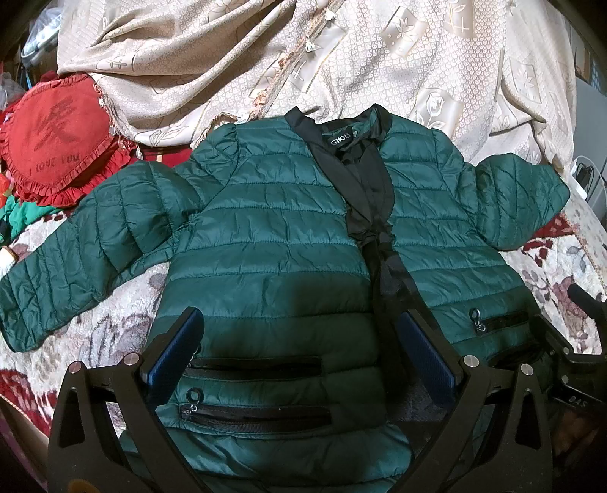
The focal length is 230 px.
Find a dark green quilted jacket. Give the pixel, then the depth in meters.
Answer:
(273, 243), 0.252 meters

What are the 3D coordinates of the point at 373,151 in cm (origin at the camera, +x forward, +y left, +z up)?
(32.4, -11.0, 14.9)

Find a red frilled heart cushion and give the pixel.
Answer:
(53, 140)

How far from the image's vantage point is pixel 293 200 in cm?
29.4

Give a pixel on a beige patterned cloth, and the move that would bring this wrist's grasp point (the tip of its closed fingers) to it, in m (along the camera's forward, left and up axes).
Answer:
(379, 61), offset (0.190, -0.150, 0.391)

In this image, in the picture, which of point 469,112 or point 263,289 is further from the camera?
point 469,112

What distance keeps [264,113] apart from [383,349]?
369 mm

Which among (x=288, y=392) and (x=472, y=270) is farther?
(x=472, y=270)

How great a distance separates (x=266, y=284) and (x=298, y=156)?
0.678 ft

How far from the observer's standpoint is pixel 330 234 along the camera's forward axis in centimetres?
26.9

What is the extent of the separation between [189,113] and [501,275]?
0.571 meters

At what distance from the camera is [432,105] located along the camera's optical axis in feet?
1.105

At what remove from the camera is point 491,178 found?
284 mm

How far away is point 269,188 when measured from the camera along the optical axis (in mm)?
298

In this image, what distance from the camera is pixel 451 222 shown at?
0.294 meters

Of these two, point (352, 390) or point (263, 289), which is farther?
point (263, 289)

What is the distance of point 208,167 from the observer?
31.1cm

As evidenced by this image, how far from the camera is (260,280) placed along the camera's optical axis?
21.2 centimetres

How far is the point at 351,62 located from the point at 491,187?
1.066 ft

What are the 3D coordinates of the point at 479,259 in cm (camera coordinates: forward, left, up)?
(24.7, -23.9, -1.5)
